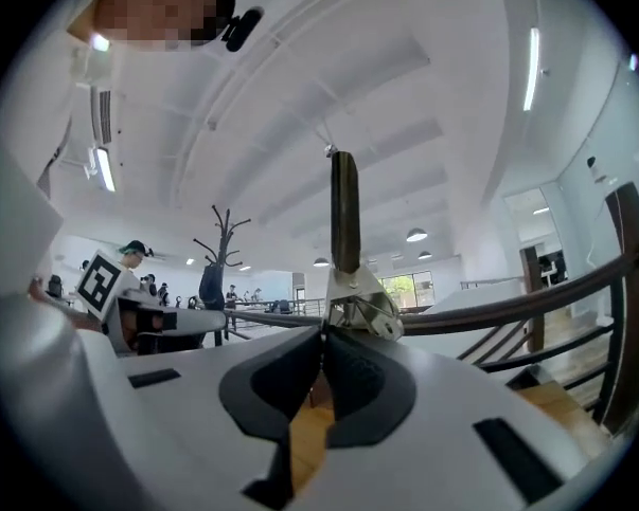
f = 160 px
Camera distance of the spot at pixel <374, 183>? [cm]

About 366.8 centimeters.

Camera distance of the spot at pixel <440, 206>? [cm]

About 422.7 centimeters.

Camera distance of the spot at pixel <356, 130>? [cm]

About 236.3 centimeters.

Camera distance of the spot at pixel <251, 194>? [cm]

About 388.7 centimeters.

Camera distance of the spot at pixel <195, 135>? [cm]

About 190.9 centimeters.

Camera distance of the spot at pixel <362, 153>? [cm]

About 287.8 centimeters.

